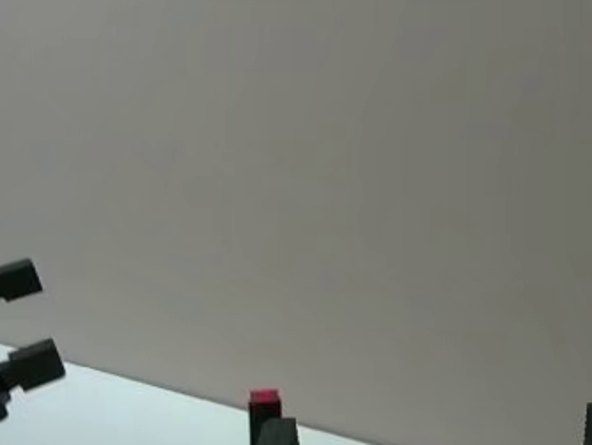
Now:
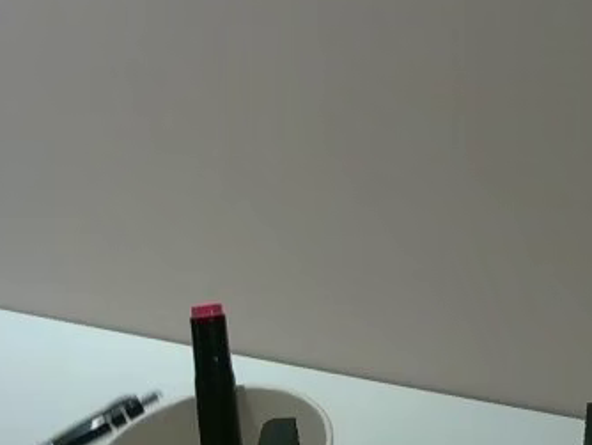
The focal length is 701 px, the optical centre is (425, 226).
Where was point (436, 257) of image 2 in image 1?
[485, 343]
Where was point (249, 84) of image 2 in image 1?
[314, 172]
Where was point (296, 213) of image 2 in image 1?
[352, 293]
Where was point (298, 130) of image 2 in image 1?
[358, 216]
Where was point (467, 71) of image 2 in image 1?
[519, 173]
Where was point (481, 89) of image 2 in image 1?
[532, 189]
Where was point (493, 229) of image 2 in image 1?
[540, 319]
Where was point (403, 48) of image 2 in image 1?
[460, 148]
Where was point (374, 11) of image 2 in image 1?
[435, 114]
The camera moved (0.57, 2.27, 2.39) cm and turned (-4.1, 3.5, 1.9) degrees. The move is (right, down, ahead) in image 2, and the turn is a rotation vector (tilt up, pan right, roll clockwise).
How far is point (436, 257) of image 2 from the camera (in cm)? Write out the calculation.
In image 1: (485, 343)
Lens distortion: small
Corrected for the turn = (485, 343) rotated by (4.1, -3.5, -1.9) degrees = (445, 290)
Shift in y = 290 - 257 = 33 px
Pixels from centre = 290 - 226 = 64 px
Depth = (focal length × move down - pixels from centre × move ahead) / shift = (701 × 2.27 - 64 × 2.39) / 33 = (1591.27 - 152.96) / 33 = 1438.31 / 33 = 43.6 cm
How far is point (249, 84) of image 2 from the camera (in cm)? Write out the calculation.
In image 1: (314, 172)
Lens distortion: small
Corrected for the turn = (314, 172) rotated by (4.1, -3.5, -1.9) degrees = (266, 125)
Shift in y = 125 - 84 = 41 px
Pixels from centre = 125 - 226 = -101 px
Depth = (focal length × move down - pixels from centre × move ahead) / shift = (701 × 2.27 - (-101) × 2.39) / 41 = (1591.27 - (-241.39)) / 41 = 1832.66 / 41 = 44.7 cm
